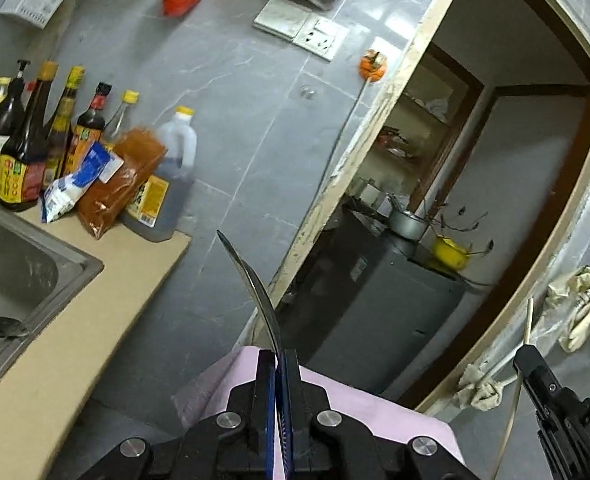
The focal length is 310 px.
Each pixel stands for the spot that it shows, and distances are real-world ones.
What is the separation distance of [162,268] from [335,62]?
0.503m

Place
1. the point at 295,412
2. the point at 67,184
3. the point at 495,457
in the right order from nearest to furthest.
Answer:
the point at 295,412 < the point at 67,184 < the point at 495,457

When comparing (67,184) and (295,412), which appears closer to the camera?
(295,412)

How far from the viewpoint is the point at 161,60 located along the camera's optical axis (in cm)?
50.9

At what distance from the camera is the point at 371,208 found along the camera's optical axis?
6.017ft

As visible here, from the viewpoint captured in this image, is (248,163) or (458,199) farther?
(458,199)

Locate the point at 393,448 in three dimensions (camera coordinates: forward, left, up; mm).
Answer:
(62, -26, -52)

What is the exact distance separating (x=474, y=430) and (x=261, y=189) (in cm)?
102.0

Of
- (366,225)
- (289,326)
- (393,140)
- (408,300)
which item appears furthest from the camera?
(393,140)

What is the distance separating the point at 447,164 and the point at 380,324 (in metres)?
1.215

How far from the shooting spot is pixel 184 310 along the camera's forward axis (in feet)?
2.299

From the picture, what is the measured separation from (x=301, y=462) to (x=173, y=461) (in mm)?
31

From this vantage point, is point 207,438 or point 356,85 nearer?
point 207,438

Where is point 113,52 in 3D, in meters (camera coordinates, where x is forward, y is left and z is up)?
(0.487, 0.372, 0.418)

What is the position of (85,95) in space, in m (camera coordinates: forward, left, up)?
(0.507, 0.444, 0.337)

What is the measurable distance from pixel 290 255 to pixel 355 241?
27.02 inches

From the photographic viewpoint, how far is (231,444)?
0.208 ft

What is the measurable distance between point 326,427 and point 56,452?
26.6cm

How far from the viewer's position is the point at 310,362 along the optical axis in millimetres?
1227

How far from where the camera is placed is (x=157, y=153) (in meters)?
0.479

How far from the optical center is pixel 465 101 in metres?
1.665

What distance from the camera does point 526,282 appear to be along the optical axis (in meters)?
0.772

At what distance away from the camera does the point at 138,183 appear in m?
0.481
